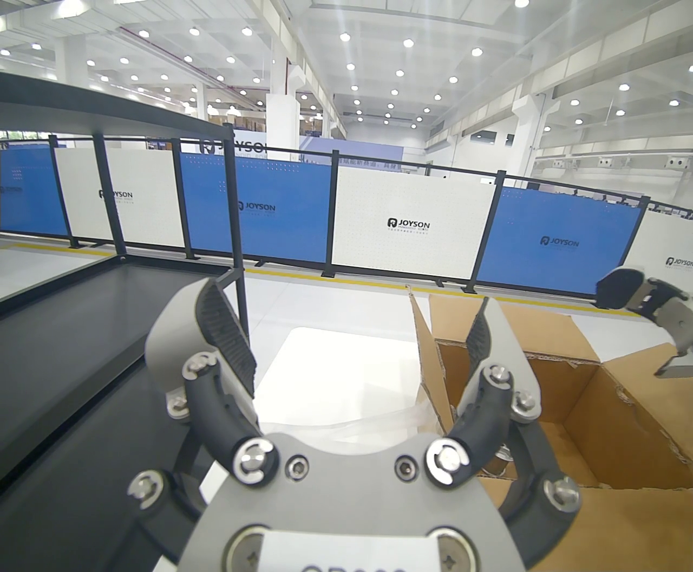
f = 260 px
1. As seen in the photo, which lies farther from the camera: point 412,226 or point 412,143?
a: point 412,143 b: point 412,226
a
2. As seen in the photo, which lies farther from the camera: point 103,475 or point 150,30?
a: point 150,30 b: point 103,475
a
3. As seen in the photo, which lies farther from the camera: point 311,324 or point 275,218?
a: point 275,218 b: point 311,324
a
